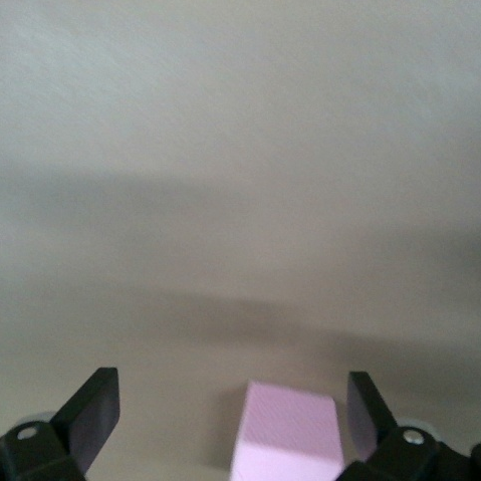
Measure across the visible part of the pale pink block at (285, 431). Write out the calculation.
Physical span: about 6.3 cm
Edges: (238, 431), (339, 431)
Apparent span = 339 - 238 = 101 px
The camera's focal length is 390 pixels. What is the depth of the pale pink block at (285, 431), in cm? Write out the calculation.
Depth = focal length * physical span / apparent span = 390 * 6.3 / 101 = 24.3 cm
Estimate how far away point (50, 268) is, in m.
0.267
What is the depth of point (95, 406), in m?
0.130
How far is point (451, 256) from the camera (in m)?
0.242
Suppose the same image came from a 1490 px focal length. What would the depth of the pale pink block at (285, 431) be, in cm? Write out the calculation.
Depth = focal length * physical span / apparent span = 1490 * 6.3 / 101 = 92.9 cm
